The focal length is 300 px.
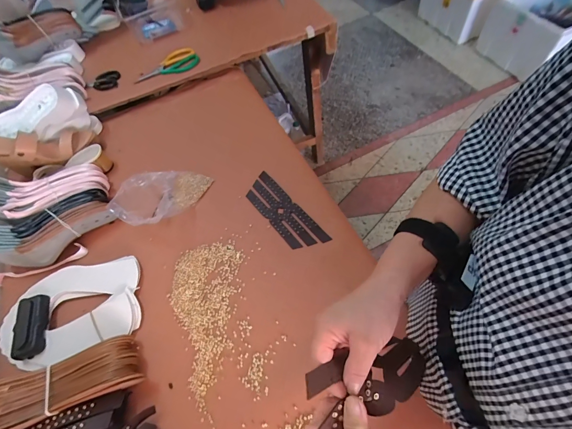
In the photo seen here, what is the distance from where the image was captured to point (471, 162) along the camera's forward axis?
1.035 ft

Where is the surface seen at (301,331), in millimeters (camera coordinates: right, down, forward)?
(25, 194, 492)

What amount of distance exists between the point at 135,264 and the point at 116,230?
112mm

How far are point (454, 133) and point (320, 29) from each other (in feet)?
3.14

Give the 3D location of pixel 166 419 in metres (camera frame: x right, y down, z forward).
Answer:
(-0.181, 0.311, 0.451)

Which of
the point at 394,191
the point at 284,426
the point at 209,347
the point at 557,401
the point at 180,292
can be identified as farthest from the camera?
the point at 394,191

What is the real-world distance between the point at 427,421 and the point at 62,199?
0.79 metres

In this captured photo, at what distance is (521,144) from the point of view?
0.24m

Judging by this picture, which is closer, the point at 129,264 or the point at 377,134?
the point at 129,264

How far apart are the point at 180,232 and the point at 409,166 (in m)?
1.19

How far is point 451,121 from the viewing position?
1.48 m

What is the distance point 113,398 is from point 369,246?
1.04 metres

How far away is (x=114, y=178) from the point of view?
72.9 centimetres

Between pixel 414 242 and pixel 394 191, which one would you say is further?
pixel 394 191

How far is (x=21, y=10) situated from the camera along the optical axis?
129.6cm

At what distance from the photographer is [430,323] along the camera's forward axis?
14.48 inches

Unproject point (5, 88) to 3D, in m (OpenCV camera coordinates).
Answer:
(-0.715, -0.321, 0.758)

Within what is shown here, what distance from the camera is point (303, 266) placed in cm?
54.8

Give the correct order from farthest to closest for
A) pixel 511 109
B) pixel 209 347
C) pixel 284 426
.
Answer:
pixel 209 347, pixel 284 426, pixel 511 109

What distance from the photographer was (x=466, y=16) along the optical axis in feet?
5.12

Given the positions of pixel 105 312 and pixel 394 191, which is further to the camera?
pixel 394 191

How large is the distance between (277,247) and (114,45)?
0.99 meters

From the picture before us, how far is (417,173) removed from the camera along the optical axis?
4.707 feet
